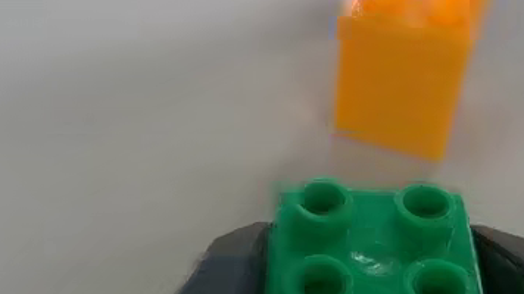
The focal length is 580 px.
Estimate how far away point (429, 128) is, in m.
0.14
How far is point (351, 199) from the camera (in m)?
0.09
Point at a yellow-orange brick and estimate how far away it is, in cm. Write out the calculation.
Position in the image: (408, 21)
Opposite edges: (339, 28), (466, 65)
Apparent span = √((466 − 339)² + (65 − 28)²) = 132 px
Real span ≈ 3.0 cm
Depth = focal length × real span / apparent span = 580 × 3.0 / 132 = 13.2 cm
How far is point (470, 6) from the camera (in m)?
0.13
